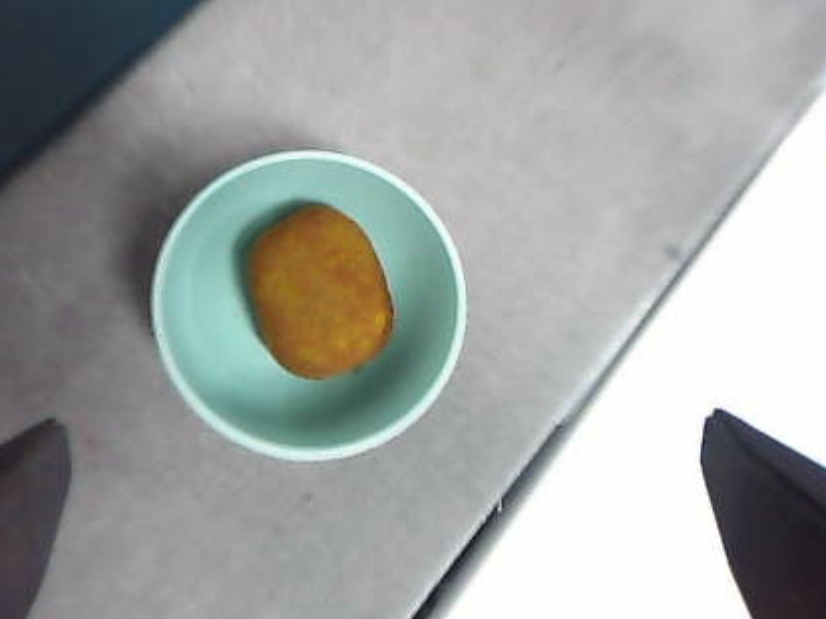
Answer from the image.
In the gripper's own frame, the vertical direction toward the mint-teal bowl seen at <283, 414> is down.
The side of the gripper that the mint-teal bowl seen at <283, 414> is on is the left.
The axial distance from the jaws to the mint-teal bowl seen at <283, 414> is 20.8 centimeters.
